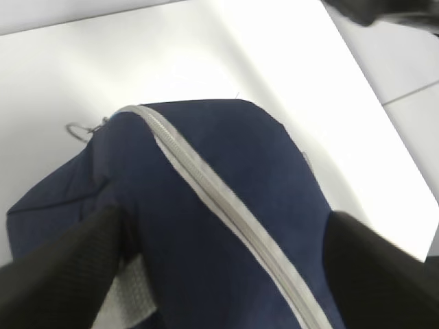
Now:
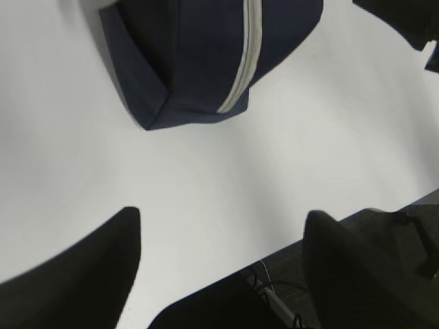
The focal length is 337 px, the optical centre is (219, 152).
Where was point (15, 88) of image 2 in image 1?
out of view
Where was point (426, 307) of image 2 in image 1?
on the gripper
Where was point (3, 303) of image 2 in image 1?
on the gripper
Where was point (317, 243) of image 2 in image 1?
on the gripper
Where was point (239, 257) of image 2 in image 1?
out of view
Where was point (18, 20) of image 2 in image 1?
out of view
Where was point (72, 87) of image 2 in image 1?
out of view
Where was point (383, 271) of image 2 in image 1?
on the gripper
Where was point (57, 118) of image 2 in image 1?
out of view
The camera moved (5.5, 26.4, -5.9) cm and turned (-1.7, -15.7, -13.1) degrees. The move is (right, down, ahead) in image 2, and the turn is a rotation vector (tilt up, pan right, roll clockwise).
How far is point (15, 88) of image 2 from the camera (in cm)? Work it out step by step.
Same point in image 1: out of view, so can't triangulate
Estimated depth ~ 35.2 cm
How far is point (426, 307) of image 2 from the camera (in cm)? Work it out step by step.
Same point in image 1: it moves with the camera, so can't triangulate
Estimated depth ~ 6.4 cm
